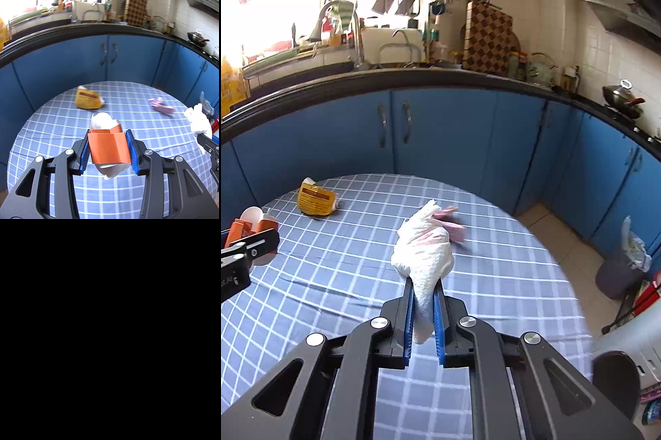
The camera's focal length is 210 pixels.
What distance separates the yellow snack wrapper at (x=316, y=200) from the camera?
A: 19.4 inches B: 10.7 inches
B: 10.7 inches
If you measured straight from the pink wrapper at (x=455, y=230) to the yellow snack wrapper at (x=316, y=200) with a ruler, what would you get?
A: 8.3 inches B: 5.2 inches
A: 8.3 inches
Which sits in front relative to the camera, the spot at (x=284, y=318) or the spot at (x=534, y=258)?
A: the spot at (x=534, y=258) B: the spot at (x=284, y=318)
B: the spot at (x=284, y=318)
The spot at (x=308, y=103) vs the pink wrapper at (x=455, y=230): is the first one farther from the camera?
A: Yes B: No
A: Yes
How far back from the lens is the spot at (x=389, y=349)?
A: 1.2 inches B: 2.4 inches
B: 2.4 inches
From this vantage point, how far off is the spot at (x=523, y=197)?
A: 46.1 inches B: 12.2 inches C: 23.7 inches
A: 46.1 inches
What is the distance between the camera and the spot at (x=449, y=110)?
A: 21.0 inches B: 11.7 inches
A: 21.0 inches
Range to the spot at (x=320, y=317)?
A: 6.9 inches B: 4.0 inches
A: 6.9 inches
